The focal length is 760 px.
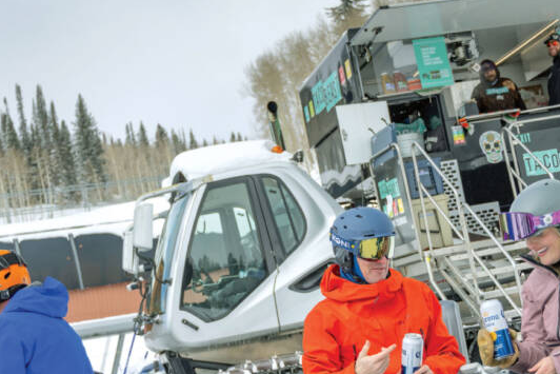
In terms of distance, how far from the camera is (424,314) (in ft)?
11.5

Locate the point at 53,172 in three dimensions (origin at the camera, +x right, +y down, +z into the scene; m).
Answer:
(-22.04, -1.38, 75.38)

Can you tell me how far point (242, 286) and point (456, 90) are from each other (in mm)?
3447

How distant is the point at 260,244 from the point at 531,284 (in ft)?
10.0

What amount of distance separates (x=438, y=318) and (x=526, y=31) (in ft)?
20.1

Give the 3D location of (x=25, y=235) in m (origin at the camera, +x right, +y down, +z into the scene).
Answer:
(-5.84, 1.13, 17.79)

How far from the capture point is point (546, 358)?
3.10 meters

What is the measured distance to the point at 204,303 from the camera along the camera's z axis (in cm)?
615

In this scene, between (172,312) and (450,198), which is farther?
(450,198)

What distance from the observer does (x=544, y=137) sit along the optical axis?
7.70 m

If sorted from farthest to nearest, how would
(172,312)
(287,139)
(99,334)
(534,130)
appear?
1. (287,139)
2. (99,334)
3. (534,130)
4. (172,312)

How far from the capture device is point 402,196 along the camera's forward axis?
23.5ft

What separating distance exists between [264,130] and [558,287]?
43.1 metres

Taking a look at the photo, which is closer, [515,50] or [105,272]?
[515,50]

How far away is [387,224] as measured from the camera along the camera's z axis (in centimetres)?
363

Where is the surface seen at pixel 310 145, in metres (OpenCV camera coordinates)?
(0.38, -0.52, 9.64)

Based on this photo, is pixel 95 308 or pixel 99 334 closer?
pixel 99 334

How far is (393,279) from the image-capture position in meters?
3.50

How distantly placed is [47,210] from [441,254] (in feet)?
136

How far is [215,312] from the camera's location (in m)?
6.11

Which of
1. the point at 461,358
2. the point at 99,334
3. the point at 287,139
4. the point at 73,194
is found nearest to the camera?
the point at 461,358

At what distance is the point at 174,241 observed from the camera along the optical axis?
250 inches

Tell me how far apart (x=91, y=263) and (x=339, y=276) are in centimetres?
1545
